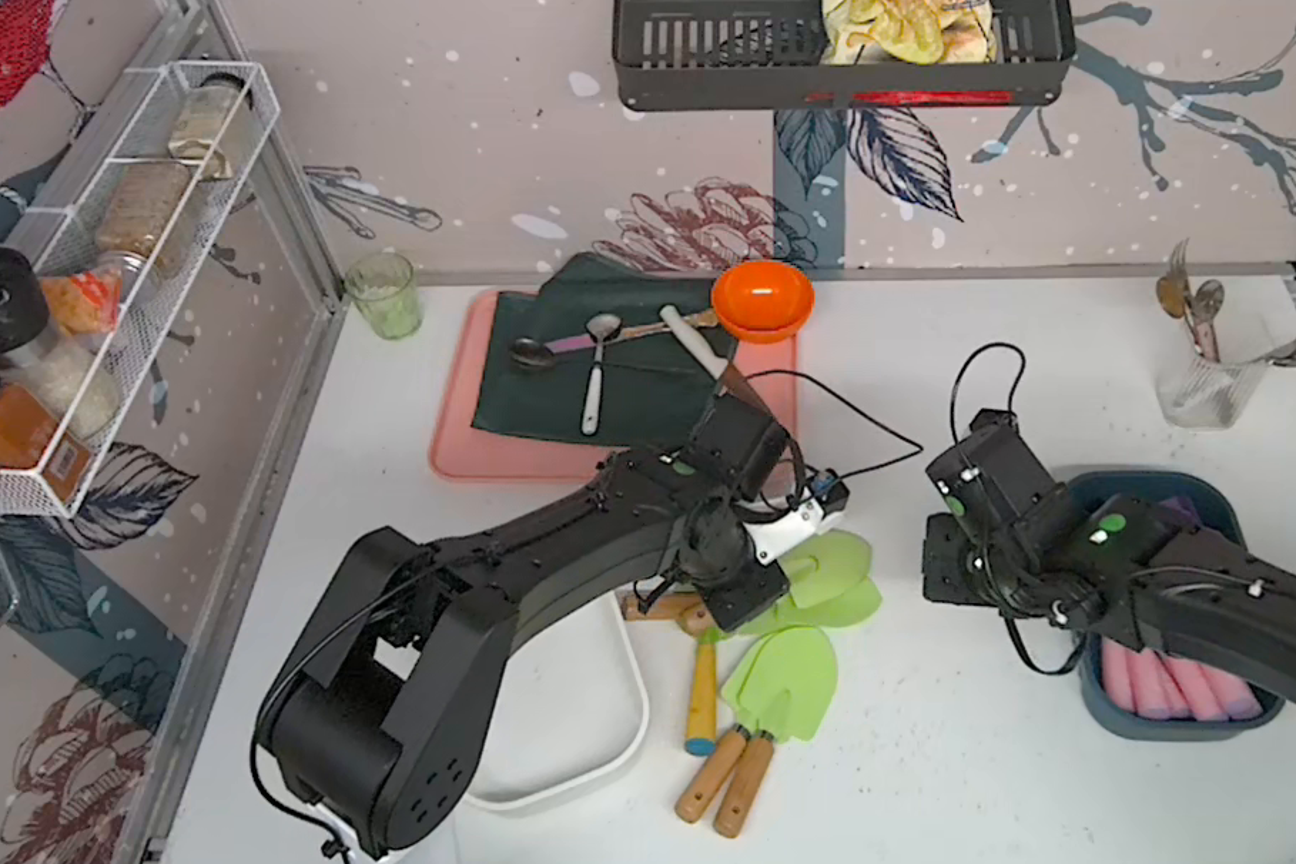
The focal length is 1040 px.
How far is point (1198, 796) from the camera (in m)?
0.848
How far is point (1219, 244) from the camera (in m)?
1.236
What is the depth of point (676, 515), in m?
0.655
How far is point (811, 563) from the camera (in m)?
0.952
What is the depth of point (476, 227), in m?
1.237
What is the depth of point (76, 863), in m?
0.833
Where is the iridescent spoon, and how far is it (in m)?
(531, 351), 1.144 m
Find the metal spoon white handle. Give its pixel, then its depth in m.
(602, 328), 1.171 m
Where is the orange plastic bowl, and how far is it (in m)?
(757, 298), 1.171 m
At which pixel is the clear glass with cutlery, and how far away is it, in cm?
(1198, 388), 104.2 cm
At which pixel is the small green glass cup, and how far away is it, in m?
(387, 283), 1.179 m
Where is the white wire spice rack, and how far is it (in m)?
(20, 407), 0.635 m
